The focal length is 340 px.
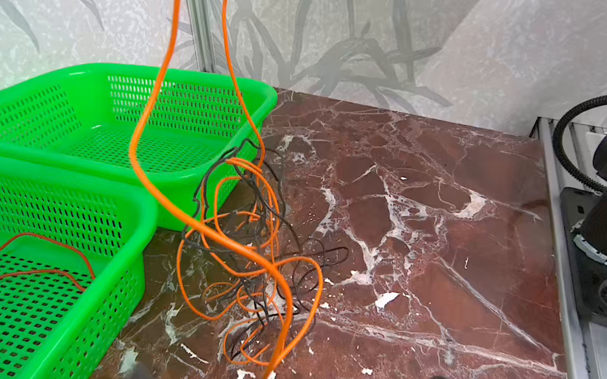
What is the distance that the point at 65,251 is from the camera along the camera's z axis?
0.36 meters

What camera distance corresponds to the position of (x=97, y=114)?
0.57 meters

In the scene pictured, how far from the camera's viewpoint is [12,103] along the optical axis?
0.46 metres

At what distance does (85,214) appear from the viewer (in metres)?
0.33

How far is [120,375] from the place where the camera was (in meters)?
0.27

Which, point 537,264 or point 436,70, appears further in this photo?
point 436,70

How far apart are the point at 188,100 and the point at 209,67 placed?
36.1cm

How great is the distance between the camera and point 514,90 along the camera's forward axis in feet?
2.07

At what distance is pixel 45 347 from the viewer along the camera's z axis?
0.614 ft

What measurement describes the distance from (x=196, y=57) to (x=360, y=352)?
770 mm

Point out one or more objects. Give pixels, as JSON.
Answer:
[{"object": "orange cable", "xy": [170, 52]}]

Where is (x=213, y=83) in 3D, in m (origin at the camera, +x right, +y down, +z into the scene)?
(-0.139, -0.151, 0.517)

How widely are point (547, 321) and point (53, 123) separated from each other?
679mm

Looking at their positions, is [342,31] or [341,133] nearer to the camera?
[341,133]

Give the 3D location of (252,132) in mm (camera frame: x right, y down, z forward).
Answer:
(-60, -61, 392)

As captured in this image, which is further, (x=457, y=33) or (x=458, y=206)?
(x=457, y=33)

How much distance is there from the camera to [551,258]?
1.263ft
